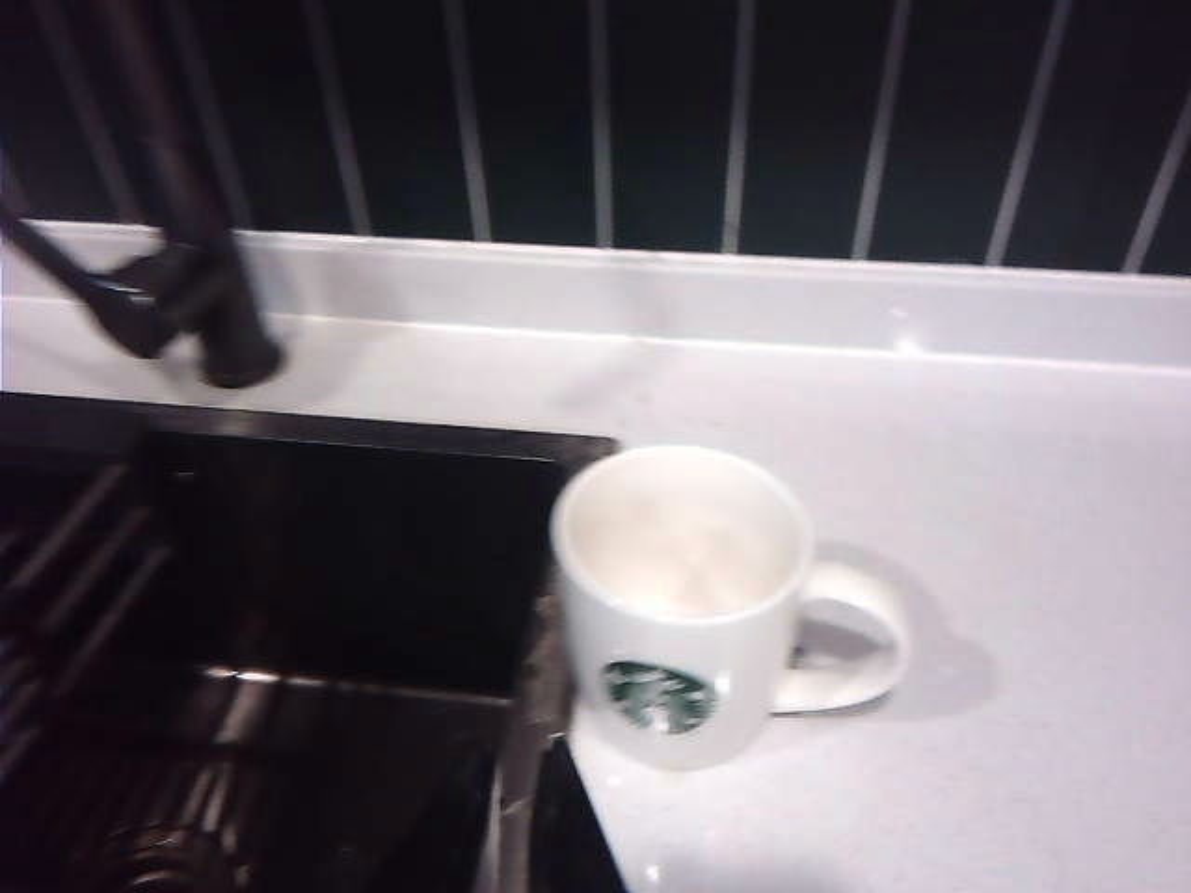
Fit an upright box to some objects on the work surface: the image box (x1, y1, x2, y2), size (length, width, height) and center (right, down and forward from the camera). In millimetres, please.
white mug: [551, 446, 910, 768]; [111, 81, 90]; [42, 61, 317] mm

